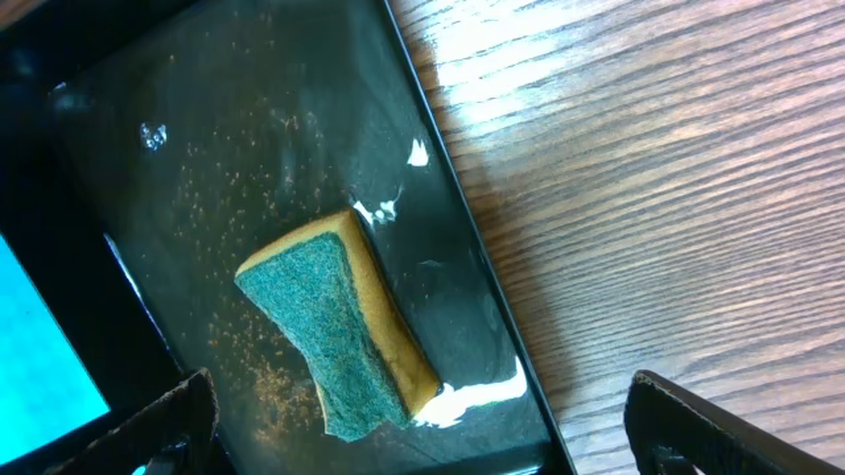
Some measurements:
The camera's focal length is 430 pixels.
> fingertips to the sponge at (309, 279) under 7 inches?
yes
